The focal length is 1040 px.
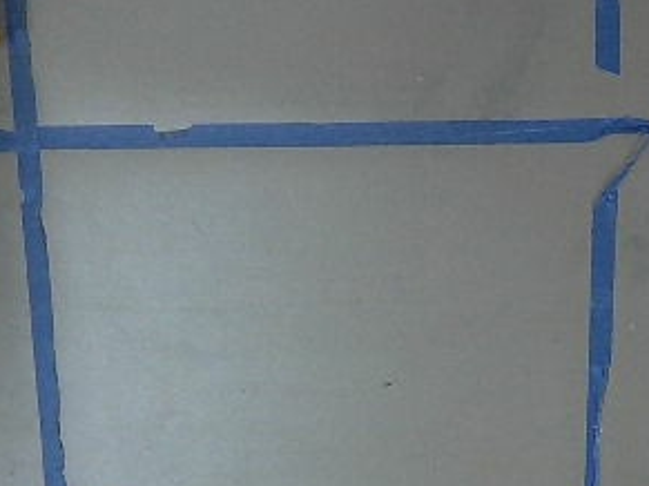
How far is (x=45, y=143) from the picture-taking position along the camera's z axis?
0.452m

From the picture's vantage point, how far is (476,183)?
429 mm

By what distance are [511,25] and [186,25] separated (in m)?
0.133

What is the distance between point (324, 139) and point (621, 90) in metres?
0.123

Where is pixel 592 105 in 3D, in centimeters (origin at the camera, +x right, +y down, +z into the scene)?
(10.9, -5.6, 41.9)

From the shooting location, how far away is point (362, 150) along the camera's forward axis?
0.434 m

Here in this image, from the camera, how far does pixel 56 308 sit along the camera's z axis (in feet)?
1.513

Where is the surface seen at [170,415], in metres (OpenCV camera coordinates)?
(-0.067, 0.076, 0.461)

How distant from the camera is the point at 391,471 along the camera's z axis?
0.451 metres

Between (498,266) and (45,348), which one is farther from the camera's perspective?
(45,348)

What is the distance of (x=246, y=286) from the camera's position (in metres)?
0.448

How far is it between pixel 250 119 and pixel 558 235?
0.137 metres

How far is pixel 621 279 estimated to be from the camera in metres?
0.427

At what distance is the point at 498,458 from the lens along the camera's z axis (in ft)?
1.457

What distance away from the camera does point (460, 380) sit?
44.2cm

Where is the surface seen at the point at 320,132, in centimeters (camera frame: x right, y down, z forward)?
(-0.1, -4.6, 43.5)

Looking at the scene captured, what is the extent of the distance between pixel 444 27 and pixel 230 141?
0.100 meters

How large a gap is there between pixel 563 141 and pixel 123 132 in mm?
183

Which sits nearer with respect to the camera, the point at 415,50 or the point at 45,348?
the point at 415,50

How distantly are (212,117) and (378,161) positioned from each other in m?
0.071
